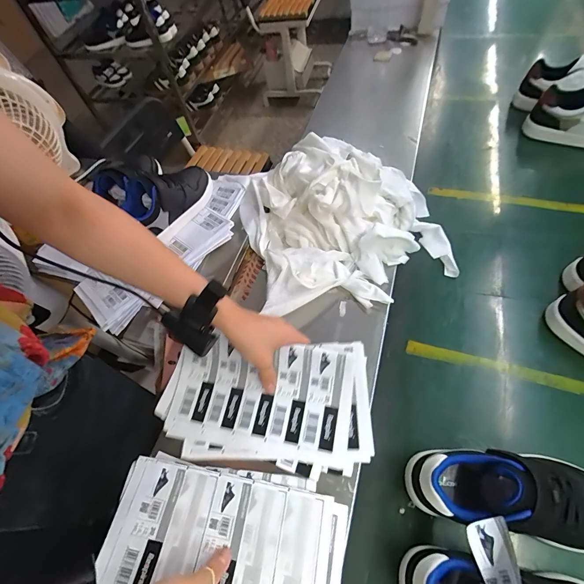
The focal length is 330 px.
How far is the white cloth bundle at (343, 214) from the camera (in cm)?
56.9
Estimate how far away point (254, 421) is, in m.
0.392
